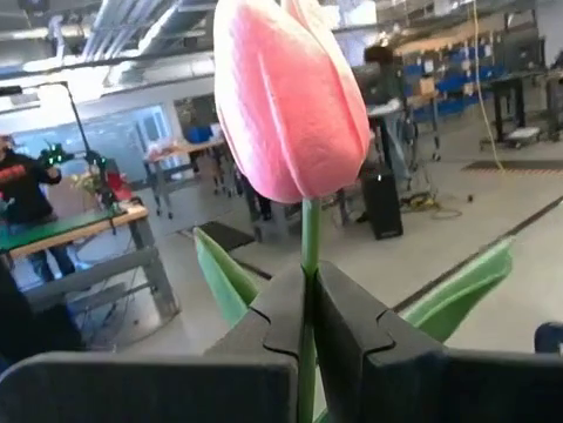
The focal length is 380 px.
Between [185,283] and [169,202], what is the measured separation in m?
2.05

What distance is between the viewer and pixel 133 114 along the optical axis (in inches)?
189.28

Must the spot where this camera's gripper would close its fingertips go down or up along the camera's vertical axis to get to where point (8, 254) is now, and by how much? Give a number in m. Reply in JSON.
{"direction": "down", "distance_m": 0.233}

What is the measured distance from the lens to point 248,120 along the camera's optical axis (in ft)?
0.29

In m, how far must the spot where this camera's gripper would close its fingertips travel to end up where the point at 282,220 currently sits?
3.49

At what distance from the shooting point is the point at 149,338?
2.55m

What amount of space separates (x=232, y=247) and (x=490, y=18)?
13.569 ft

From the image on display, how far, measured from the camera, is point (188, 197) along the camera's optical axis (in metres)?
5.30

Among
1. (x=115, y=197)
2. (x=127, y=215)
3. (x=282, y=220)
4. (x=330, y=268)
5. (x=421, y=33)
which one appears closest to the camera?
(x=330, y=268)

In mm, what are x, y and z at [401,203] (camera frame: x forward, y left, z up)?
(3993, -1253, 79)

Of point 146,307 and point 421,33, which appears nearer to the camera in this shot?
point 146,307

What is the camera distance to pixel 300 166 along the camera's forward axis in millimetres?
85

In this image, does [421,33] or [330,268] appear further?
[421,33]

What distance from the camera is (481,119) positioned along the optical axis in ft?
17.23

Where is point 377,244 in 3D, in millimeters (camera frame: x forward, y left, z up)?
(3231, -806, -284)

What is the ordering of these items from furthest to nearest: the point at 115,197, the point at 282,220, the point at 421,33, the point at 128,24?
the point at 421,33 > the point at 128,24 > the point at 282,220 > the point at 115,197

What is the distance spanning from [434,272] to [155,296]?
203.7cm

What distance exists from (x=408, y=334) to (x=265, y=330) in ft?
0.08

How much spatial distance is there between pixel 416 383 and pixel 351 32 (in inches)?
210.17

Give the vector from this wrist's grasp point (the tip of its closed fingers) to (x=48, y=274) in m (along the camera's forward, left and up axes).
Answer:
(2.393, 1.574, -0.402)

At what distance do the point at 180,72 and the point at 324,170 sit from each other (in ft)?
17.43

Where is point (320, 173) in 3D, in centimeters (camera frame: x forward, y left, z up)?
(8.6, -0.9, 0.9)

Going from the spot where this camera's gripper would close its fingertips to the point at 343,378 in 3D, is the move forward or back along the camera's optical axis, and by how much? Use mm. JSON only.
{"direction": "back", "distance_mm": 37}

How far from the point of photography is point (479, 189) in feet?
12.87

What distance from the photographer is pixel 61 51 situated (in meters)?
4.45

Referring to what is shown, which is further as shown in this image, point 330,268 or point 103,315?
point 103,315

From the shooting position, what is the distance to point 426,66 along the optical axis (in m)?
4.89
